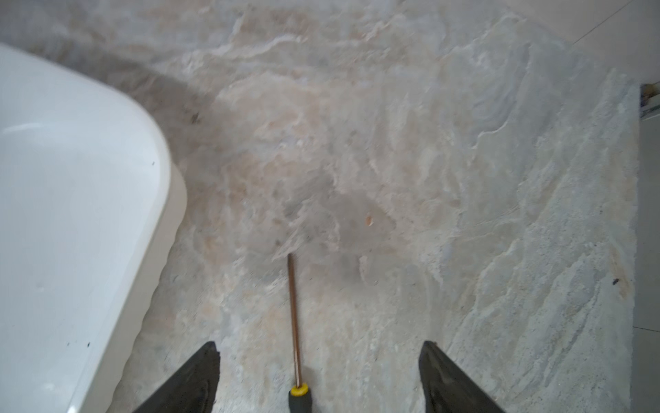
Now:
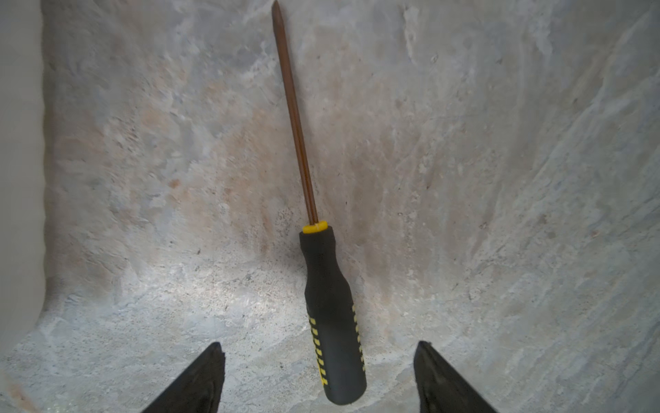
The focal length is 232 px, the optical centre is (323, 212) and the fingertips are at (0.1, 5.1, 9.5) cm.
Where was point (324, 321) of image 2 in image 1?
out of view
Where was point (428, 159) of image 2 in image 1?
[375, 340]
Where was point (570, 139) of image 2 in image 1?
[464, 331]
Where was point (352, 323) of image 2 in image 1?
out of view
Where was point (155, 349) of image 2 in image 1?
out of view
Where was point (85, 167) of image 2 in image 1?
[157, 338]
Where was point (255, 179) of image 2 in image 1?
[263, 350]
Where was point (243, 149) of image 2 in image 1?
[259, 330]
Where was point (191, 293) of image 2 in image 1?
out of view
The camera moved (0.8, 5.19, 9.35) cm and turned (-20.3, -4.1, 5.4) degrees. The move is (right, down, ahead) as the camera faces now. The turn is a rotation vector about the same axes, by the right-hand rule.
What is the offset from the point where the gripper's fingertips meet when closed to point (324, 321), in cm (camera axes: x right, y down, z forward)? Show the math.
Same point in image 1: out of view, so can't triangulate
Depth ≈ 11.4 cm
Right of the camera ≈ 0.1 cm
Down from the camera ≈ 5.0 cm
From the fingertips = (right, down, depth) - fingertips = (0.1, 5.0, 11.4) - (0.1, 5.1, 9.5) = (0.0, -0.1, 1.9) cm
Is that point where the fingertips would close? no
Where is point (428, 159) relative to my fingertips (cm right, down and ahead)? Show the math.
Same point in image 1: (375, 340)
Lens distortion: small, but non-square pixels can throw off triangulation
Depth ≈ 13.0 cm
Right of the camera ≈ 5.9 cm
Down from the camera ≈ -2.8 cm
From the fingertips = (right, down, depth) - fingertips = (5.9, -2.8, 13.0) - (0.1, 5.1, 9.5) = (5.8, -7.9, 3.5) cm
Is that point where the fingertips would close? no
